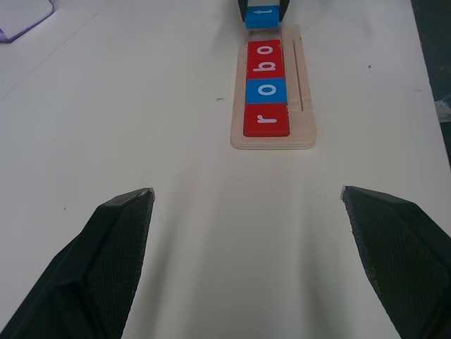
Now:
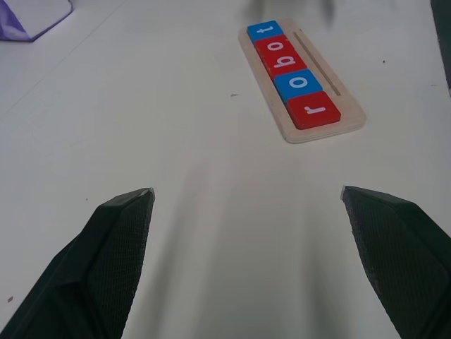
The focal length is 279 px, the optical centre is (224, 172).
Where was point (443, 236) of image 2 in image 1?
on the gripper
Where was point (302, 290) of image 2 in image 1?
[337, 295]
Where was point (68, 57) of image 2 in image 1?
[26, 81]
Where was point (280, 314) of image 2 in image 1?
[321, 324]
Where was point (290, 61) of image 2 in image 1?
[271, 67]
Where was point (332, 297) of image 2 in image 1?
[368, 296]
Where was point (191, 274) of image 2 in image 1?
[217, 299]
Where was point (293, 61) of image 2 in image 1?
[273, 68]
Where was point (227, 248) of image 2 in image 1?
[250, 264]
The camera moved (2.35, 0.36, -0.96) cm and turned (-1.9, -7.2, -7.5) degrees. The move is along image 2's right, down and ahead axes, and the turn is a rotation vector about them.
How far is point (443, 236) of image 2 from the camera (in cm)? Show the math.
Same point in image 1: it moves with the camera, so can't triangulate
Depth by eye ≈ 6.4 cm
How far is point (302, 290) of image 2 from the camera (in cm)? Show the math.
Same point in image 1: (337, 295)
Lens distortion: small
Without the rotation = (337, 295) rotated by (1.9, 7.2, 7.5) degrees = (360, 307)
Disparity in x = 360 − 302 = 58 px
Pixels from centre = 360 − 224 = 136 px
Depth = (focal length × move right − pixels from centre × move ahead) / disparity = (279 × 2.35 − 136 × (-0.96)) / 58 = (655.65 − (-130.56)) / 58 = 786.21 / 58 = 13.6 cm
